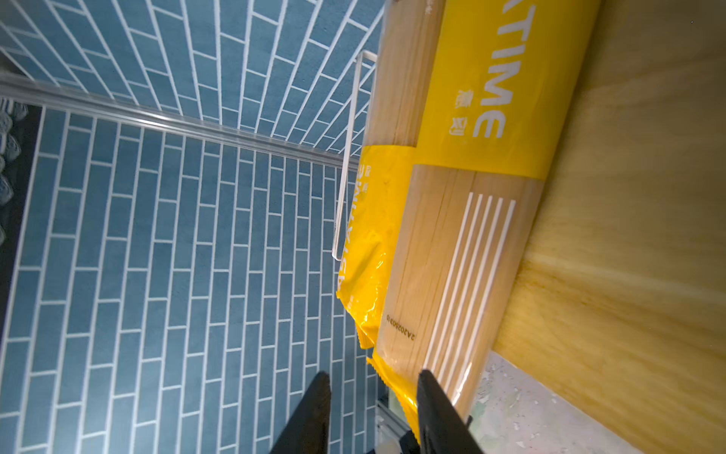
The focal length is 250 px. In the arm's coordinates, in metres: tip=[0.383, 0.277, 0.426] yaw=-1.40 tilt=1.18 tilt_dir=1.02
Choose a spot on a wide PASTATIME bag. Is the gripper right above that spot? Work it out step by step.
Wide PASTATIME bag: pixel (510, 51)
Going straight down, the gripper lands at: (502, 354)
Error right in the picture ≈ 0.031 m
Error up in the picture ≈ 0.137 m
Picture right, in the arm's axes = (cos(yaw), sin(yaw)) = (cos(-1.40), sin(-1.40)) = (0.170, -0.985)
Picture up, in the arm's axes = (-sin(yaw), cos(yaw)) = (0.985, 0.170)
Move = error right × picture right + error up × picture up = 0.031 × (0.170, -0.985) + 0.137 × (0.985, 0.170) = (0.140, -0.007) m
Goal = tip + move = (0.383, 0.277) + (0.140, -0.007) = (0.523, 0.270) m
Length of the move = √(0.140² + (-0.007)²) = 0.140 m
Lined up (within 0.02 m)? 0.140 ≥ 0.02, so no
